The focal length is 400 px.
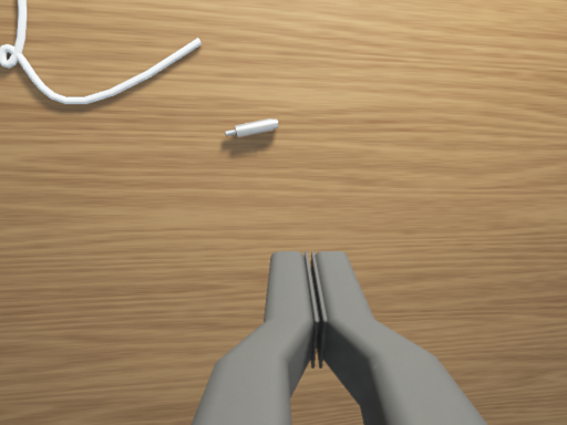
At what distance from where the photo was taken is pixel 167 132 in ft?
1.245

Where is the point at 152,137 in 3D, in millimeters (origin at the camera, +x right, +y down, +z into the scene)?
(-125, -71, 379)

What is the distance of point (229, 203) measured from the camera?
408 mm

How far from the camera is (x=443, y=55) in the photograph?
40.2cm

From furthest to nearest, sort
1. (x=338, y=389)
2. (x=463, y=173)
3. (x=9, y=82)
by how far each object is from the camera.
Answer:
(x=338, y=389) → (x=463, y=173) → (x=9, y=82)

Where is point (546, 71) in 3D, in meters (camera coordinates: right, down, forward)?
(0.281, -0.151, 0.424)

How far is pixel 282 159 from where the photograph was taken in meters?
0.404

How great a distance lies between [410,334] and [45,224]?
0.423m

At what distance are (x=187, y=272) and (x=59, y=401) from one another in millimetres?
205

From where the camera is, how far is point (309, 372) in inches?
18.89

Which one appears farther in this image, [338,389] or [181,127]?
[338,389]

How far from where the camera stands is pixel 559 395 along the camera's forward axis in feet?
1.829

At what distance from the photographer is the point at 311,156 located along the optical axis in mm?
408

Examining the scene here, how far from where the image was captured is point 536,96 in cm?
43.0

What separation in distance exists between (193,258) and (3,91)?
0.227 metres

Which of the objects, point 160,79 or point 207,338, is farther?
point 207,338

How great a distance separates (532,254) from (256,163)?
0.356m
